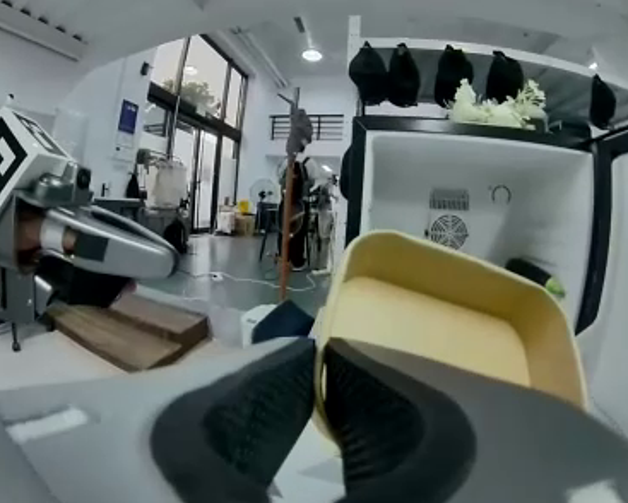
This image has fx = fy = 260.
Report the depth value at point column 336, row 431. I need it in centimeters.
Point column 336, row 431 sits about 10.9 cm away.
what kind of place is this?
an indoor workshop or lab-like room
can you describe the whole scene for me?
a gripper with black fingertips is holding the edge of a pale yellow tray in front of an open white compartment with a dark frame. another robot gripper reaches in from the left near some brown wooden-looking blocks. behind them is a bright room with tall windows, a wooden coat stand and assorted equipment.
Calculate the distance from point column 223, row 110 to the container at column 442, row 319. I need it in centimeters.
approx 641.8 cm
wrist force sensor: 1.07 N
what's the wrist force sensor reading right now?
the wrist force sensor reads 1.07 N.
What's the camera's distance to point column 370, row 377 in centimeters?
The camera is 8.5 cm from point column 370, row 377.
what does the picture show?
a wrist camera view of a gripper pinching a yellow tray by its rim, with an open white box-like compartment just behind it.
